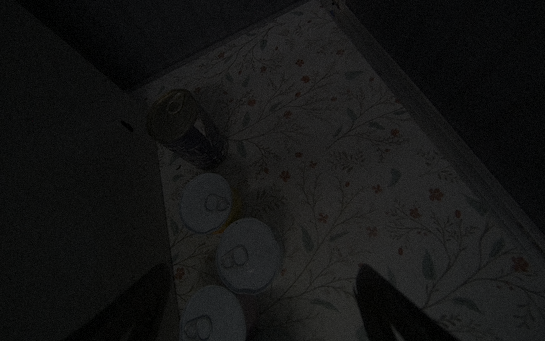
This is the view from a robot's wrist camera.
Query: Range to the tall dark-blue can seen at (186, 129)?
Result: The tall dark-blue can seen at (186, 129) is at a depth of 23.6 cm.
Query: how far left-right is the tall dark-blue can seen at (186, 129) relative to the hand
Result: I need to move sideways to line up with the tall dark-blue can seen at (186, 129), and the move is 9.1 cm left.
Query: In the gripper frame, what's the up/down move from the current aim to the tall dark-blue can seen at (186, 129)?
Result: In the tool frame, the up-or-down offset from the tool line to the tall dark-blue can seen at (186, 129) is 1.9 cm up.
